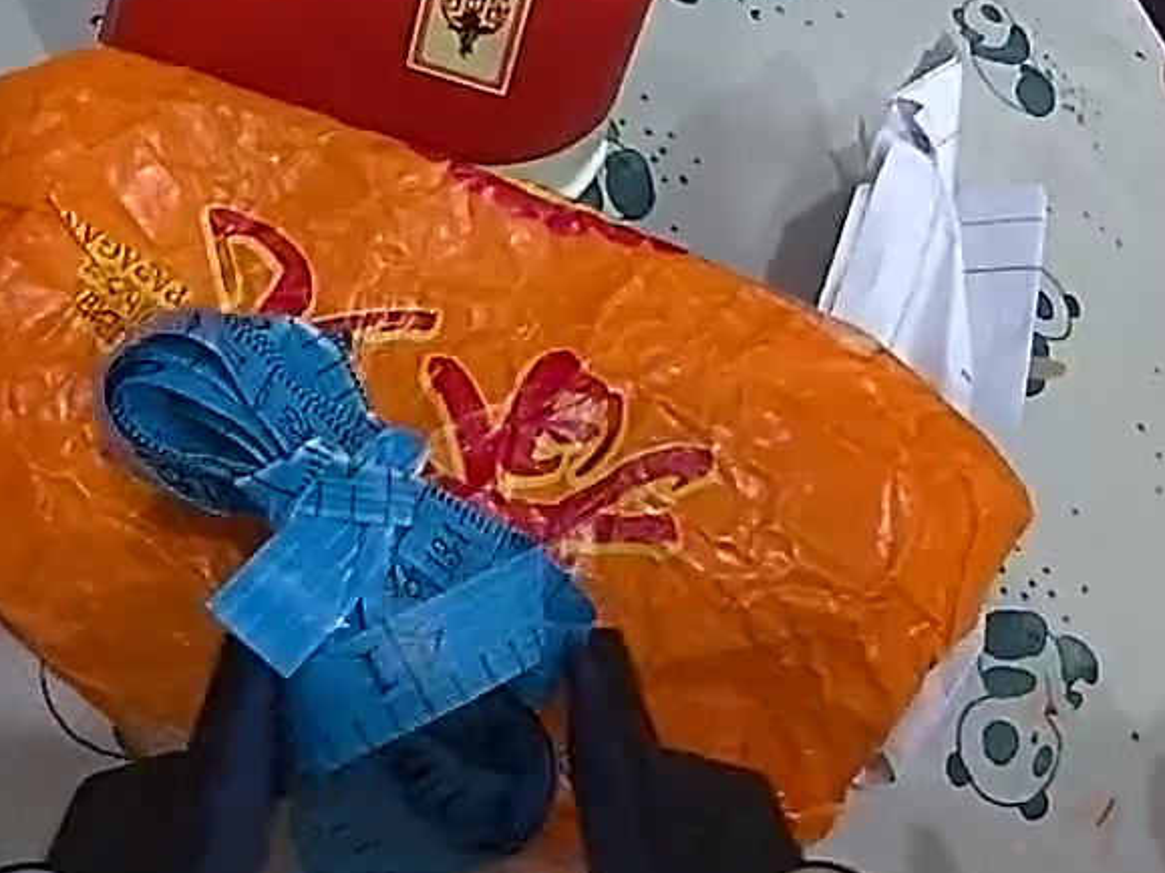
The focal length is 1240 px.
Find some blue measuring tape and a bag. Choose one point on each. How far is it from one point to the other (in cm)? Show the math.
Blue measuring tape: pixel (419, 630), depth ≈ 11.2 cm
Bag: pixel (767, 501), depth ≈ 13.8 cm
Offset across the image ≈ 4.1 cm
Depth offset = 13.8 − 11.2 = 2.6 cm
Straight-line distance = √(offset across the image² + depth offset²) = √(4.1² + 2.6²) = 4.9 cm
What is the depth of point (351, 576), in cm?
11.5
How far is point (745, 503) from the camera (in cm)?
13.7
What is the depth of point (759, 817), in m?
0.088
